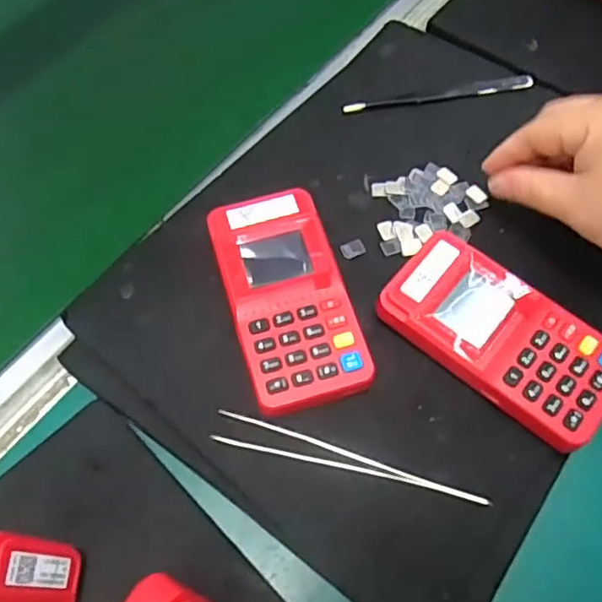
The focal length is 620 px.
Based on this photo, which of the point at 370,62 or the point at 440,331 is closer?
the point at 440,331

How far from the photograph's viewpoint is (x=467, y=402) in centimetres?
31.8

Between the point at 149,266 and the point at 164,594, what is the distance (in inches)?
7.18

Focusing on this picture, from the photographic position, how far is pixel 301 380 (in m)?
0.307

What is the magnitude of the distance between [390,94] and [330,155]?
0.065m

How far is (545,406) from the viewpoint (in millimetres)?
301

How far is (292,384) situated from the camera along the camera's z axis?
30.6cm

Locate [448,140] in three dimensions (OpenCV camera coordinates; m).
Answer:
(0.095, -0.103, 0.397)

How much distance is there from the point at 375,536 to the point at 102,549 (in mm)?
133

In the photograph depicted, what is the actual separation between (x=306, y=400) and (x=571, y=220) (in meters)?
0.161

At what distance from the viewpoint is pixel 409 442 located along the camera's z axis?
12.20 inches

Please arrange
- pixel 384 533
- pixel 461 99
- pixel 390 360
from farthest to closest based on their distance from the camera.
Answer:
pixel 461 99 > pixel 390 360 > pixel 384 533

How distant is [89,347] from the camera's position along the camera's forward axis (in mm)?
339

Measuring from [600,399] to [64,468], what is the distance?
26.9 cm

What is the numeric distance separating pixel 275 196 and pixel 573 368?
0.182m

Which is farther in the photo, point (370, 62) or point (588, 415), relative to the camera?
point (370, 62)

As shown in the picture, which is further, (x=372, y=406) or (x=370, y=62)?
(x=370, y=62)

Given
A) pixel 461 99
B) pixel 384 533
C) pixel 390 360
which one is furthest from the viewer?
pixel 461 99

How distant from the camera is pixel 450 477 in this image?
300 mm

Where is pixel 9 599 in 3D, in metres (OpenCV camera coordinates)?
(-0.115, 0.118, 0.240)

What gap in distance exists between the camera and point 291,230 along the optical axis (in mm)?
340

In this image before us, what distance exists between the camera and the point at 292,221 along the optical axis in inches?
13.46

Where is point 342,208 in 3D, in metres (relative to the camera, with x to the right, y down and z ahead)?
(0.025, -0.056, 0.374)
